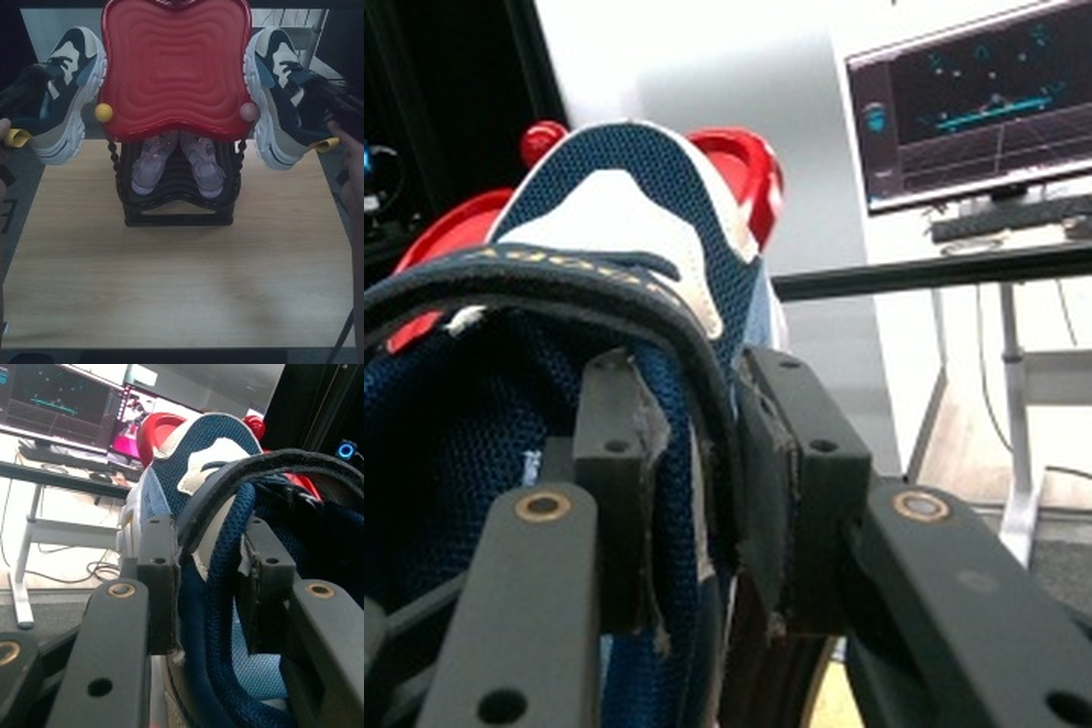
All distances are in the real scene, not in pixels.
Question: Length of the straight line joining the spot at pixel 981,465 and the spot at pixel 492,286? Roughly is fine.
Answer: Looks like 203 centimetres.

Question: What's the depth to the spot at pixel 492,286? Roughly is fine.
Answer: Somewhere near 9 centimetres.

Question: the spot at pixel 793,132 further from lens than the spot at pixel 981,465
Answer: no

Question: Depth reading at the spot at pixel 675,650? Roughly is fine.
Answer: I'd say 9 centimetres.

